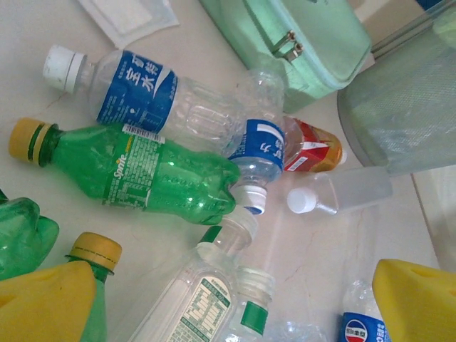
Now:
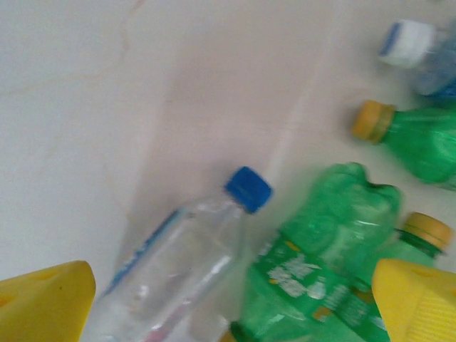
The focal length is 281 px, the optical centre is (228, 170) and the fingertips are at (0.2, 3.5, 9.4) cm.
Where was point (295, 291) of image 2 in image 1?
out of view
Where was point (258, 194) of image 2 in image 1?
out of view
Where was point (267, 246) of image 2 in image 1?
out of view
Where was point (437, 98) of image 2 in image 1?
[100, 120]
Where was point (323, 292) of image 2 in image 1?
out of view
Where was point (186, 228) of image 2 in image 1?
out of view
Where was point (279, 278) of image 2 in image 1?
out of view
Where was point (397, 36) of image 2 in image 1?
[48, 57]
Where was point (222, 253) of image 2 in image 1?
out of view
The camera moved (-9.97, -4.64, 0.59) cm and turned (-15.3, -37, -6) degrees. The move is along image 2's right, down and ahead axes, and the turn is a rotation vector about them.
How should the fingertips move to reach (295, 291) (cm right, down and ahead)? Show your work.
In image 1: out of view, so can't triangulate
Depth by eye ≈ 16.8 cm
Right of the camera = (x - centre x) · depth / focal length = (295 - 228) · 16.8 / 281 = 4.0 cm
Down from the camera = (y - centre y) · depth / focal length = (291 - 170) · 16.8 / 281 = 7.2 cm
From the fingertips = (right, down, depth) - fingertips = (4.0, 7.2, 16.8) - (0.2, 3.5, 9.4) = (3.8, 3.7, 7.4) cm
Is that point where the fingertips would close? no
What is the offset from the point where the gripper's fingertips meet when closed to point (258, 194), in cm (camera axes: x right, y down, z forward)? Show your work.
In image 1: out of view, so can't triangulate
Depth by eye ≈ 18.5 cm
Right of the camera = (x - centre x) · depth / focal length = (258 - 228) · 18.5 / 281 = 2.0 cm
Down from the camera = (y - centre y) · depth / focal length = (194 - 170) · 18.5 / 281 = 1.6 cm
From the fingertips = (right, down, depth) - fingertips = (2.0, 1.6, 18.5) - (0.2, 3.5, 9.4) = (1.8, -1.9, 9.1) cm
Is that point where the fingertips would close? no
